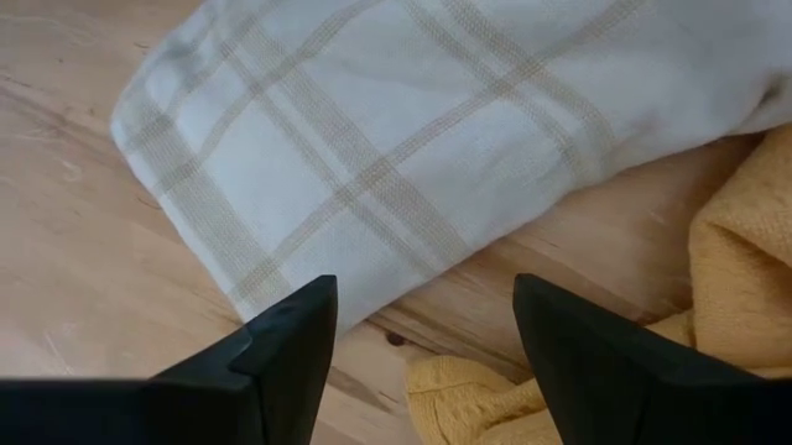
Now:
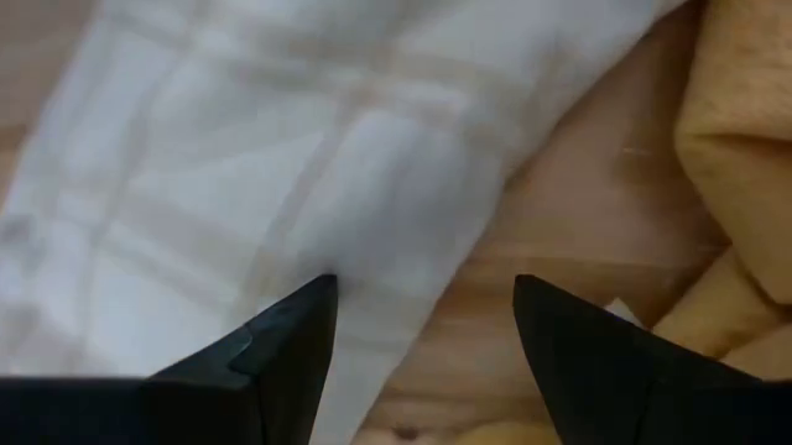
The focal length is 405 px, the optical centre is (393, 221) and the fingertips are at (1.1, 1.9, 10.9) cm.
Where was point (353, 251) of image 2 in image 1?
[440, 192]
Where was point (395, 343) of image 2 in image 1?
[428, 267]
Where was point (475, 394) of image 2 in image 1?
[461, 333]
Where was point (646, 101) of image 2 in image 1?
[684, 188]
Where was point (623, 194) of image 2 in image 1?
[631, 243]
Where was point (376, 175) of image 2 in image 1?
[488, 146]
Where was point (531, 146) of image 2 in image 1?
[597, 178]
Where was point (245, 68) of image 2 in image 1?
[434, 27]
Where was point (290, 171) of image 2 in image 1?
[427, 113]
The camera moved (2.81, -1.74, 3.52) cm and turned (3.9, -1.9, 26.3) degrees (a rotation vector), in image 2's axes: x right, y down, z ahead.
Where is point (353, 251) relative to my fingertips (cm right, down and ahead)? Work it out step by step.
Match in image 1: (440, 192)
Lens distortion: small
With the camera's turn undone = (440, 192) rotated by (-3.9, 1.9, -26.3) degrees = (441, 198)
Parallax in x = 441 - 353 = 88 px
Pixels from centre = 441 - 393 = 48 px
Depth = (focal length × move right - pixels from centre × move ahead) / parallax = (405 × 2.81 - 48 × 3.52) / 88 = (1138.05 - 168.96) / 88 = 969.09 / 88 = 11.0 cm
Right of the camera = (x - centre x) × depth / focal length = (353 - 393) × 11.0 / 405 = -1.1 cm
Down from the camera = (y - centre y) × depth / focal length = (251 - 221) × 11.0 / 405 = 0.8 cm
Offset = (right, down, depth) - fingertips = (-1.1, 0.8, 11.0) - (1.1, 1.9, 10.9) = (-2.2, -1.1, 0.1) cm
Between the fingers? maybe
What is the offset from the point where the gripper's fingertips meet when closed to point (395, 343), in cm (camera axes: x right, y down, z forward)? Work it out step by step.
Match in image 1: (428, 267)
Lens distortion: small
With the camera's turn undone = (428, 267) rotated by (-3.9, 1.9, -26.3) degrees = (465, 271)
Parallax in y = 271 - 343 = -72 px
Pixels from centre = 271 - 221 = 50 px
Depth = (focal length × move down - pixels from centre × move ahead) / parallax = (405 × (-1.74) - 50 × 3.52) / (-72) = (-704.7 - 176) / (-72) = -880.7 / (-72) = 12.2 cm
Right of the camera = (x - centre x) × depth / focal length = (395 - 393) × 12.2 / 405 = 0.1 cm
Down from the camera = (y - centre y) × depth / focal length = (343 - 221) × 12.2 / 405 = 3.7 cm
Offset = (right, down, depth) - fingertips = (0.1, 3.7, 12.2) - (1.1, 1.9, 10.9) = (-1.0, 1.8, 1.3) cm
Between the fingers? no
